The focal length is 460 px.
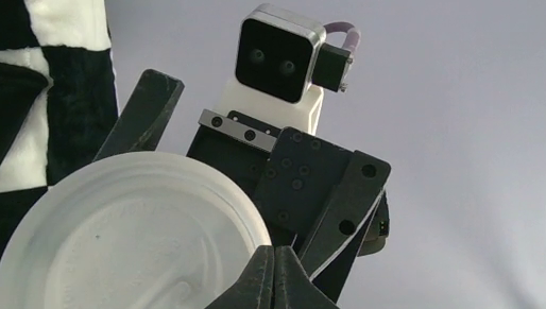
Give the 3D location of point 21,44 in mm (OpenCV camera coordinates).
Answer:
(-226, -99, 422)

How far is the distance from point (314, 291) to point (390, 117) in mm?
675

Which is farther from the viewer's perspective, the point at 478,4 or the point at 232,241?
the point at 478,4

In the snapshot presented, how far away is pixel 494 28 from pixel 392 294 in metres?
0.485

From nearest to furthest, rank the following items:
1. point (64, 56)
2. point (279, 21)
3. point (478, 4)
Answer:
point (279, 21), point (64, 56), point (478, 4)

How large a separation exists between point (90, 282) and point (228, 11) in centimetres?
60.1

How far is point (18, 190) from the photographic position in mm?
441

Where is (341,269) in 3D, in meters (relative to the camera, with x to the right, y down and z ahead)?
(0.034, 0.056, 0.220)

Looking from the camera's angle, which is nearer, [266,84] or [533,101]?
[266,84]

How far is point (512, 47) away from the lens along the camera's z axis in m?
0.710

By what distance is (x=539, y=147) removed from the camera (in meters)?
0.752

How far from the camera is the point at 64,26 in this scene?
1.515 ft

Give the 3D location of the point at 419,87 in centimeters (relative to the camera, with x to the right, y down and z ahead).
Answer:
(23.2, -10.5, 72.9)

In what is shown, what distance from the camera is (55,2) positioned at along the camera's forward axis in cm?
45.1

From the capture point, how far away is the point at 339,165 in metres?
0.237

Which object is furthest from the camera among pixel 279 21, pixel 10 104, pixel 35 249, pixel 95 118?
pixel 95 118

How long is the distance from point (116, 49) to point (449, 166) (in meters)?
0.567

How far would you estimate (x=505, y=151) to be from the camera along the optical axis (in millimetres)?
755

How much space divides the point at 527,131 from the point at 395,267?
12.59 inches

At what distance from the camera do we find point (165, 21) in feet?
2.303

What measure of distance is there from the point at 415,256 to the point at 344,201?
0.655 m

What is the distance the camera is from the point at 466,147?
754 millimetres

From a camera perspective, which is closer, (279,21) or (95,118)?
(279,21)
